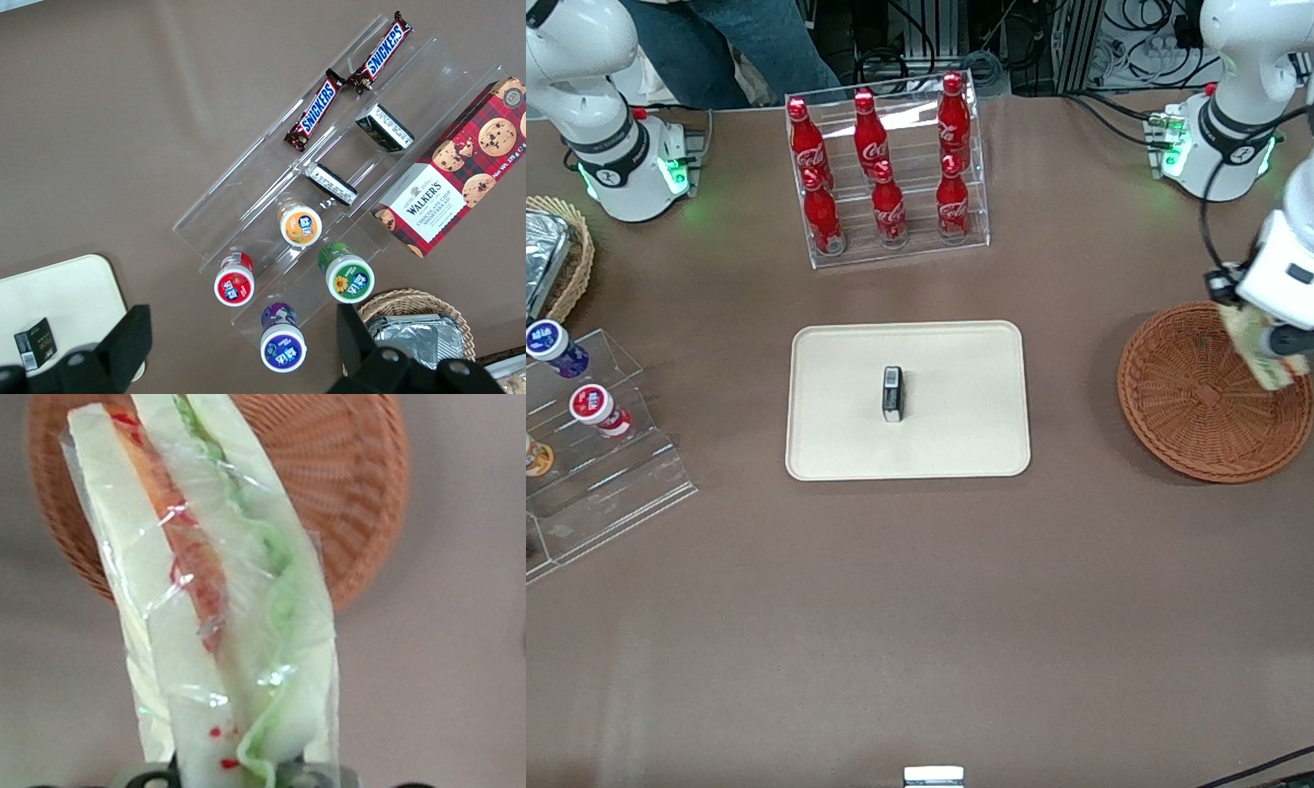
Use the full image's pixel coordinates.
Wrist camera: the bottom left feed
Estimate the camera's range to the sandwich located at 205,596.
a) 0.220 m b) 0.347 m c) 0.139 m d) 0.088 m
c

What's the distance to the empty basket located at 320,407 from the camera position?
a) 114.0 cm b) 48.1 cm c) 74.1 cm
b

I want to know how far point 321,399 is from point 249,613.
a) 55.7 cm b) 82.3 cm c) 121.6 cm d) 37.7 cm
d

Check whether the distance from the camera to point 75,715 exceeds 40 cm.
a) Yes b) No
a

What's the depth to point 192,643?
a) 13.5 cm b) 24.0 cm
a

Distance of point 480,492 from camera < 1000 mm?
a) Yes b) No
a

